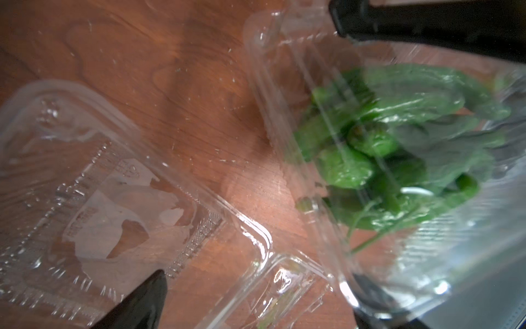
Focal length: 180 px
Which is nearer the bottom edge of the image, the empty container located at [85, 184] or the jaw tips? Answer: the jaw tips
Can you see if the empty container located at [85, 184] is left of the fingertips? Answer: yes
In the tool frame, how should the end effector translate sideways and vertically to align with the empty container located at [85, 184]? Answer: left: 12.1 centimetres and up: 2.1 centimetres
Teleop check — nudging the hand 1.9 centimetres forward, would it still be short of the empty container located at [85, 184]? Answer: yes
